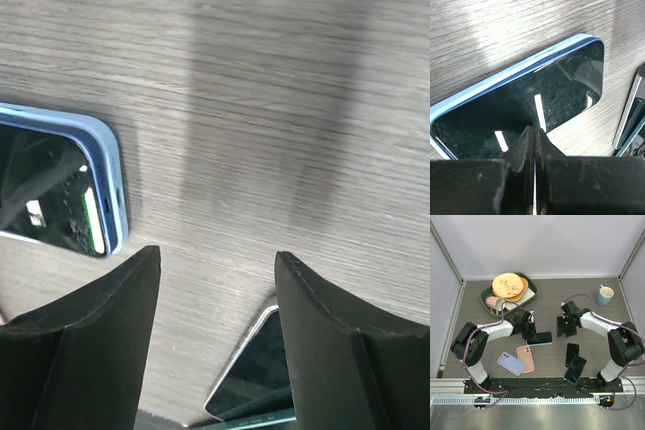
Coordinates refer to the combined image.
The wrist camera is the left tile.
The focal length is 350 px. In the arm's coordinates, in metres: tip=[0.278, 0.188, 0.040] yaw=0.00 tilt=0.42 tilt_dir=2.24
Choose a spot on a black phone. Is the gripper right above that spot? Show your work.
Black phone: at (253, 376)
Going straight down, the gripper lands at: (231, 223)
Gap right in the image ~ 0.017 m
Gap up in the image ~ -0.112 m
Image right, in the arm's axes = (cos(yaw), sin(yaw)) = (cos(0.00), sin(0.00)) = (1.000, 0.000)
Image up, in the arm's axes = (-sin(yaw), cos(yaw)) = (0.000, 1.000)
Move = gap right * image right + gap up * image up = 0.017 * (1.000, 0.000) + (-0.112) * (0.000, 1.000) = (0.017, -0.112) m
New position = tip + move = (0.278, 0.188) + (0.017, -0.112) = (0.295, 0.076) m
Length of the move = sqrt(0.017**2 + (-0.112)**2) = 0.113 m
Lined up (within 0.02 m)? 0.113 >= 0.02, so no
